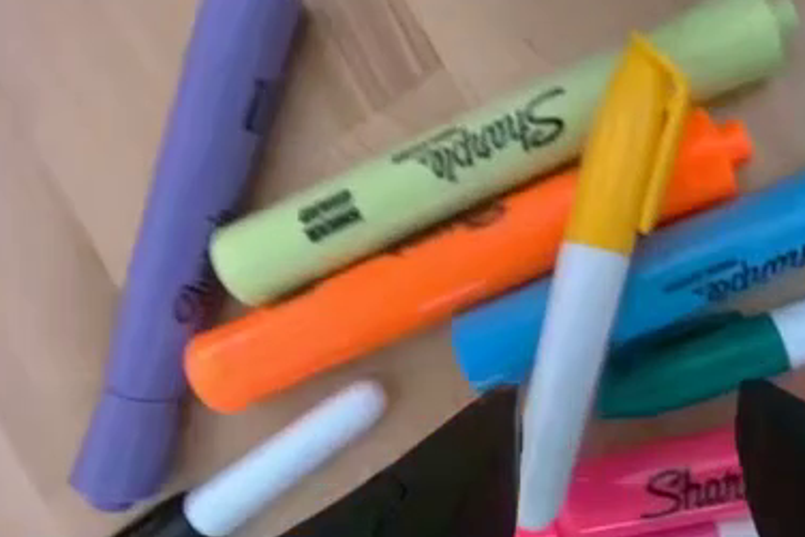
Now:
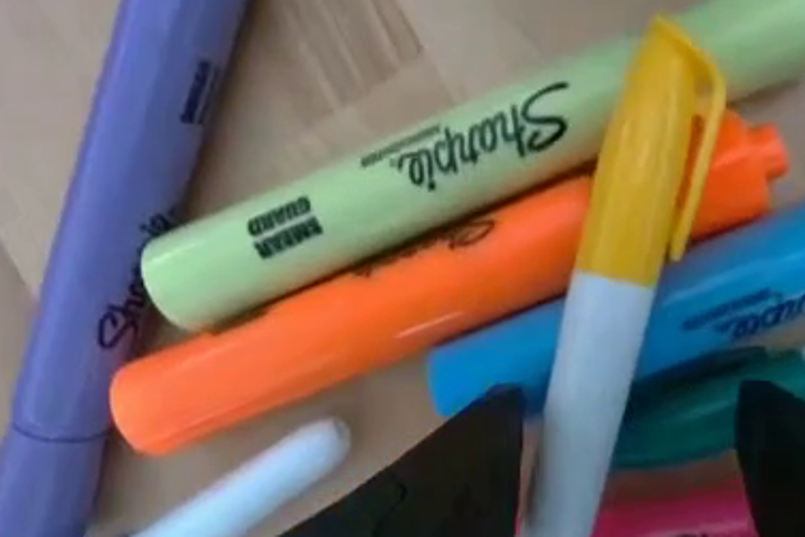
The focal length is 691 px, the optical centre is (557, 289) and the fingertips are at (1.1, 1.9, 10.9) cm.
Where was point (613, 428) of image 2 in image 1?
[600, 384]
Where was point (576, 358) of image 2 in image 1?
[562, 330]
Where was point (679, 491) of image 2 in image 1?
[664, 435]
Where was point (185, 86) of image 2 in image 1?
[244, 102]
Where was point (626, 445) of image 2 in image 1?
[614, 398]
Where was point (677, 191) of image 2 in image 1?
[644, 184]
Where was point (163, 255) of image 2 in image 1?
[228, 243]
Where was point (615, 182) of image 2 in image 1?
[595, 177]
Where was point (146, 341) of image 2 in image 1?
[215, 314]
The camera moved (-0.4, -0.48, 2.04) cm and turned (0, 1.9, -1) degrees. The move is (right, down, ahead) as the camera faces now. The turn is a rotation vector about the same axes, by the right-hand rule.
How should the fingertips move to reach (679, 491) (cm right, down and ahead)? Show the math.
Match in image 1: (664, 435)
Lens distortion: small
Without the rotation = (664, 435) rotated by (0, -1.9, 1) degrees = (638, 436)
Shift in y = 436 - 491 = -55 px
Pixels from centre = 436 - 289 = 147 px
Depth = (focal length * move down - pixels from centre * move ahead) / shift = (691 * (-0.48) - 147 * 2.04) / (-55) = (-331.68 - 299.88) / (-55) = -631.56 / (-55) = 11.5 cm
Right of the camera = (x - centre x) * depth / focal length = (679 - 557) * 11.5 / 691 = 2.0 cm
Down from the camera = (y - centre y) * depth / focal length = (491 - 289) * 11.5 / 691 = 3.4 cm
Offset = (right, down, depth) - fingertips = (2.0, 3.4, 11.5) - (1.1, 1.9, 10.9) = (0.9, 1.5, 0.6) cm
Is that point where the fingertips would close? maybe
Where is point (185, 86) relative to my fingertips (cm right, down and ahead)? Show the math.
Match in image 1: (244, 102)
Lens distortion: small
Without the rotation = (244, 102) rotated by (0, -1.9, 1) degrees = (219, 93)
Shift in x = 219 - 185 = 34 px
Pixels from centre = 219 - 557 = -338 px
Depth = (focal length * move right - pixels from centre * move ahead) / shift = (691 * (-0.4) - (-338) * 2.04) / 34 = (-276.4 - (-689.52)) / 34 = 413.12 / 34 = 12.2 cm
Right of the camera = (x - centre x) * depth / focal length = (185 - 557) * 12.2 / 691 = -6.6 cm
Down from the camera = (y - centre y) * depth / focal length = (86 - 289) * 12.2 / 691 = -3.6 cm
Offset = (right, down, depth) - fingertips = (-6.6, -3.6, 12.2) - (1.1, 1.9, 10.9) = (-7.7, -5.5, 1.3) cm
Is that point where the fingertips would close? no
